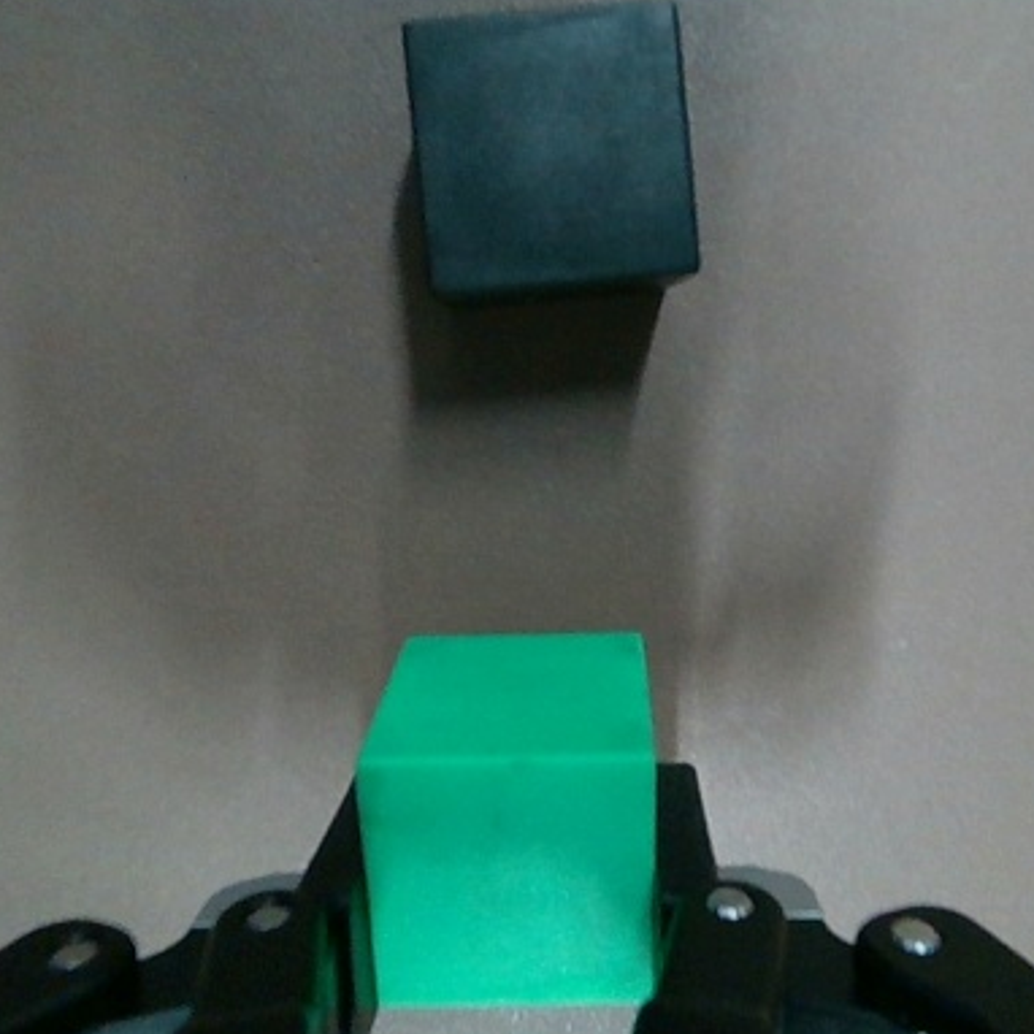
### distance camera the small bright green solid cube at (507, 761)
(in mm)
119 mm

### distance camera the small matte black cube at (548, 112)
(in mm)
130 mm

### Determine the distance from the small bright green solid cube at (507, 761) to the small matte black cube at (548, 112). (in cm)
7.8 cm

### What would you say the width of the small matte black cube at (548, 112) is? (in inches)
1.3 in

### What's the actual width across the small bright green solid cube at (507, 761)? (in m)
0.034 m

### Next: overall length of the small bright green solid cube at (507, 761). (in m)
0.048 m

